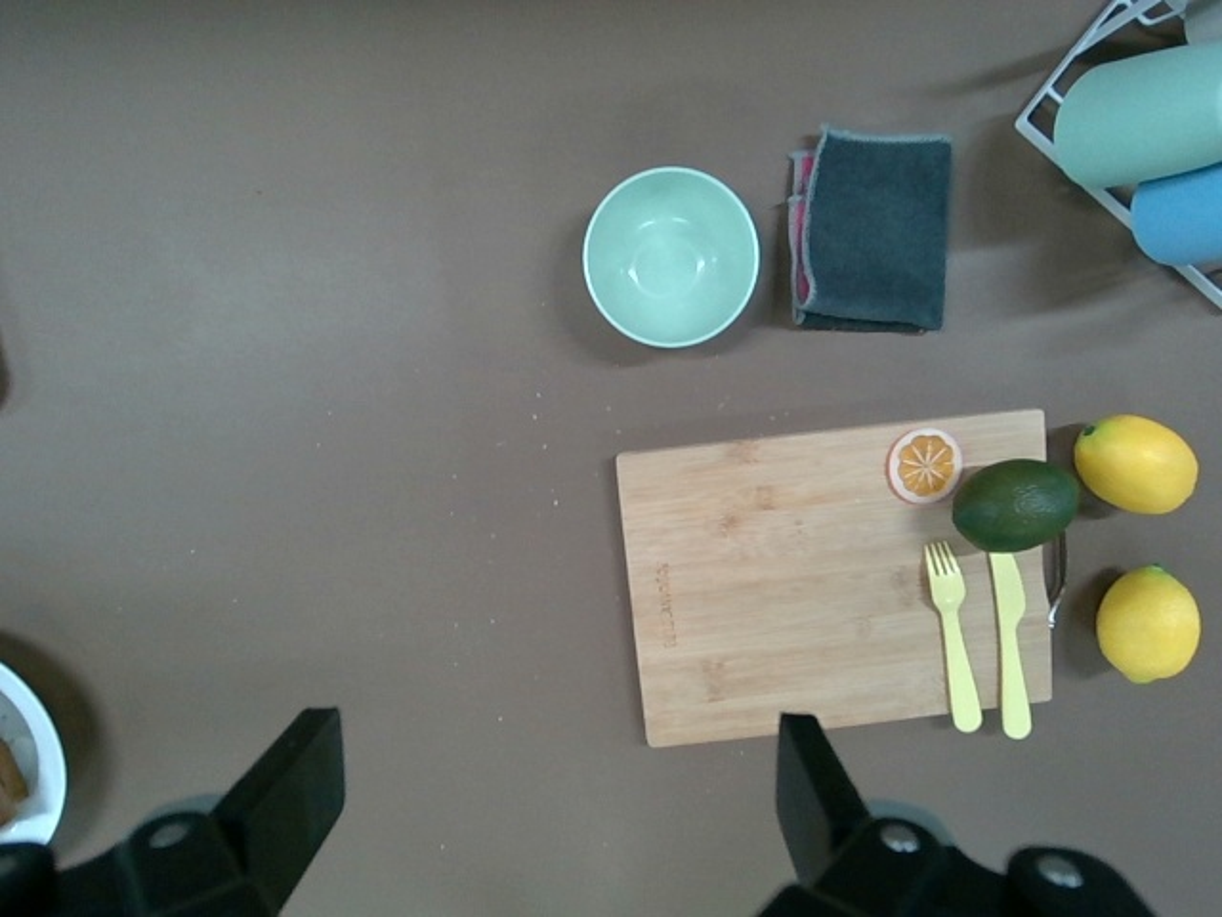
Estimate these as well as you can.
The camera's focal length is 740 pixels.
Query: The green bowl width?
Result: ~12.0cm
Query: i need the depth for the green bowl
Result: ~53.6cm
